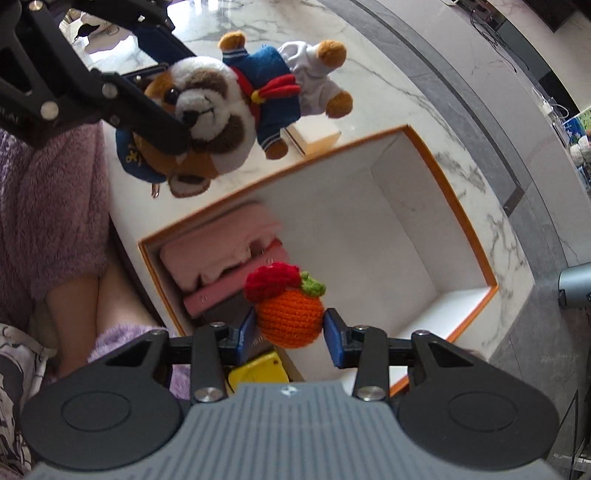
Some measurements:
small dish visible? No.
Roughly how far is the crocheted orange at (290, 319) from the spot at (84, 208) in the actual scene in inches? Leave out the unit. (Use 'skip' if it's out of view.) 11.6
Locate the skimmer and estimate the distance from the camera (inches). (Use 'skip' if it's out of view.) skip
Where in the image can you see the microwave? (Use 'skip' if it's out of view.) skip
